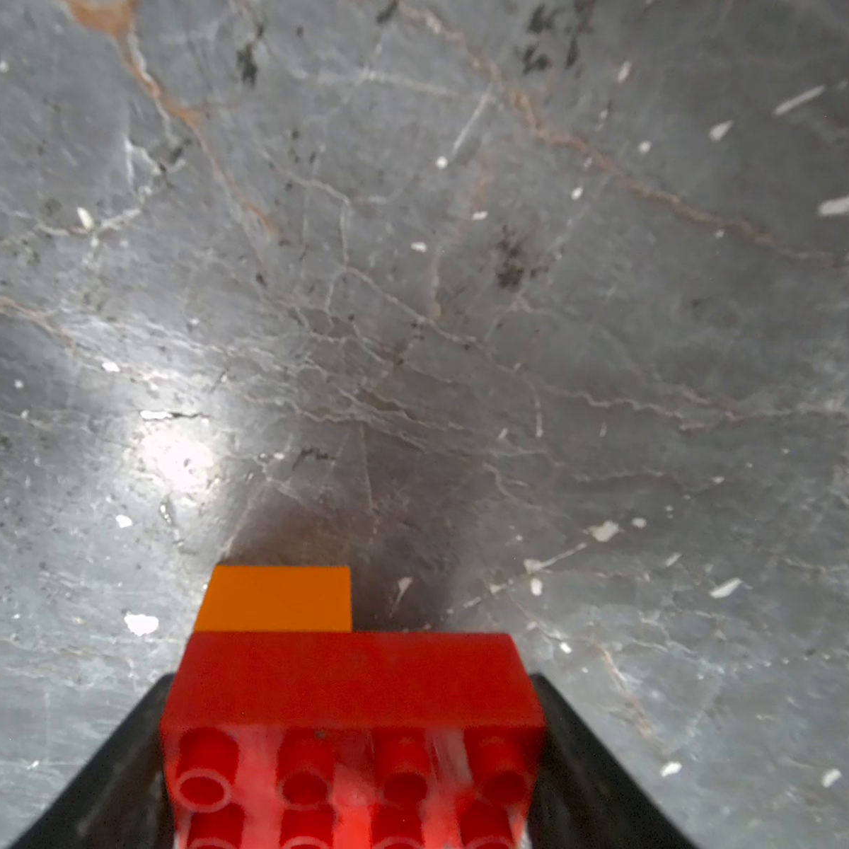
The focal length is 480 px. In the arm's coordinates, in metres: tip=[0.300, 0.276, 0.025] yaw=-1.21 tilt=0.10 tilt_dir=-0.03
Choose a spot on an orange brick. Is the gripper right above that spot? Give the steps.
Orange brick: pixel (276, 598)
Going straight down, the gripper lands at: (361, 697)
Gap right in the picture ≈ -0.018 m
Gap up in the picture ≈ 0.012 m
Picture right, in the arm's axes = (cos(yaw), sin(yaw)) = (cos(-1.21), sin(-1.21)) = (0.353, -0.936)
Picture up, in the arm's axes = (-sin(yaw), cos(yaw)) = (0.936, 0.353)
Move = gap right · picture right + gap up · picture up = -0.018 · (0.353, -0.936) + 0.012 · (0.936, 0.353) = (0.005, 0.021) m
New position = tip + move = (0.300, 0.276) + (0.005, 0.021) = (0.305, 0.297) m
Distance to move = √(0.005² + 0.021²) = 0.022 m
Lined up (within 0.02 m)? 0.022 ≥ 0.02, so no
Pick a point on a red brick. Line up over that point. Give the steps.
Red brick: pixel (348, 683)
Going straight down, the gripper lands at: (361, 697)
Gap right in the picture ≈ -0.003 m
Gap up in the picture ≈ 0.013 m
Picture right, in the arm's axes = (cos(yaw), sin(yaw)) = (cos(-1.21), sin(-1.21)) = (0.353, -0.936)
Picture up, in the arm's axes = (-sin(yaw), cos(yaw)) = (0.936, 0.353)
Move = gap right · picture right + gap up · picture up = -0.003 · (0.353, -0.936) + 0.013 · (0.936, 0.353) = (0.011, 0.007) m
New position = tip + move = (0.300, 0.276) + (0.011, 0.007) = (0.311, 0.283) m
Distance to move = √(0.011² + 0.007²) = 0.013 m
Lined up to begin with (within 0.02 m)? 0.013 < 0.02, so yes
